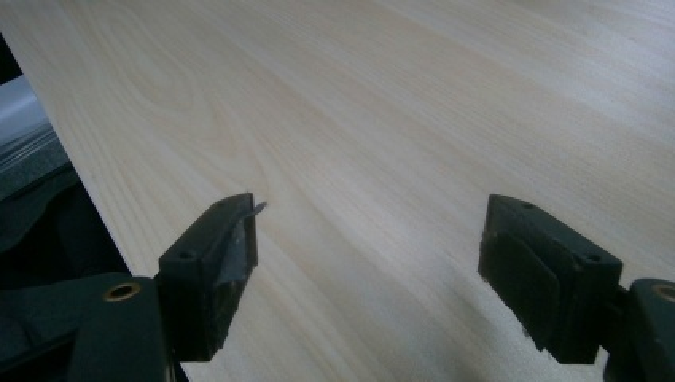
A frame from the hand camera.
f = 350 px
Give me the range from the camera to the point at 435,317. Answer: 11.7 cm
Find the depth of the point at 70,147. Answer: 18.2 cm
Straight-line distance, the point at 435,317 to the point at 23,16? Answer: 35.0 cm
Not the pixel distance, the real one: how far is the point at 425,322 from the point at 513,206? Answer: 5.4 cm
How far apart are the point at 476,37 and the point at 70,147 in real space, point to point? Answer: 22.4 cm
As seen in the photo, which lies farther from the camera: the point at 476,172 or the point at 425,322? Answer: The point at 476,172
